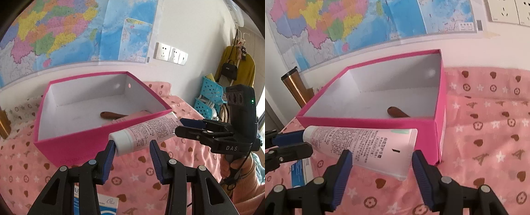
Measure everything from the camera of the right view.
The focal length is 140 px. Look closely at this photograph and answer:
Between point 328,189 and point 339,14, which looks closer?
point 328,189

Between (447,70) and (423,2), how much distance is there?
7.43 inches

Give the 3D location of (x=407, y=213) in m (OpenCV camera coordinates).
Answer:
(0.018, 0.142, 0.152)

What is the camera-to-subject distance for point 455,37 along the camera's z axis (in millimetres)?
306

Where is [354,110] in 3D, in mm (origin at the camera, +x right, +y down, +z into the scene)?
(-123, 7, 400)

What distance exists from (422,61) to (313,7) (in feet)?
1.438

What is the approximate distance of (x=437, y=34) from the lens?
0.319 meters

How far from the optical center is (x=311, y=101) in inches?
11.76

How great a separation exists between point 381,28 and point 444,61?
7.65 inches

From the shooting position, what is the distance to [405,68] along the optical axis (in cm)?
37.2

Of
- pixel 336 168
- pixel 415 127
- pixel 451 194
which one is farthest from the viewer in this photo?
pixel 415 127

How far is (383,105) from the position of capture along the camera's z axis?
0.378 m

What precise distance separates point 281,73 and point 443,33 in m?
0.950

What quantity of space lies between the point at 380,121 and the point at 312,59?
1.790 ft

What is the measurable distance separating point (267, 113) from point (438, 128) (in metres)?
1.587

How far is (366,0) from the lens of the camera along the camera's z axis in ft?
1.014

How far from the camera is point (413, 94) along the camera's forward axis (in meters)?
0.378

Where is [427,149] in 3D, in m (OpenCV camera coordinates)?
(0.040, 0.054, 0.177)

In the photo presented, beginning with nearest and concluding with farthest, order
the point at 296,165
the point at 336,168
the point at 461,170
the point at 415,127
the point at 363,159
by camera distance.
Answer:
the point at 336,168
the point at 363,159
the point at 415,127
the point at 461,170
the point at 296,165

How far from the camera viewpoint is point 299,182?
0.643ft

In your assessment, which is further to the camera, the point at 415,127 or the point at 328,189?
the point at 415,127

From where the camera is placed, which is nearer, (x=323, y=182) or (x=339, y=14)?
(x=323, y=182)

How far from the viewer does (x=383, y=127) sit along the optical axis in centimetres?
17.2
